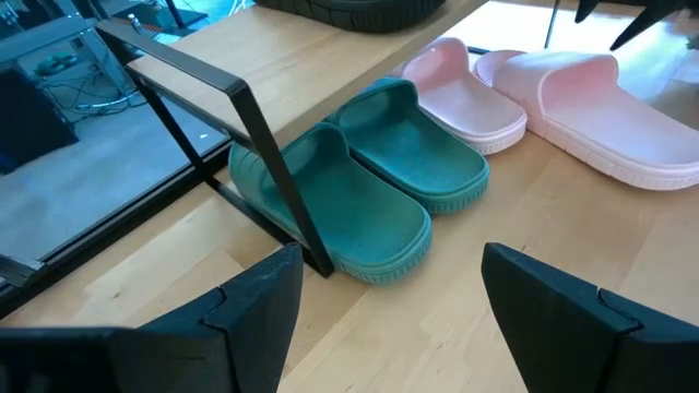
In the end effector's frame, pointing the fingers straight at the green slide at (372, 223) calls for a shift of 0.006 m right and 0.064 m down.
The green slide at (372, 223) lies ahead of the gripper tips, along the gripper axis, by 0.174 m.
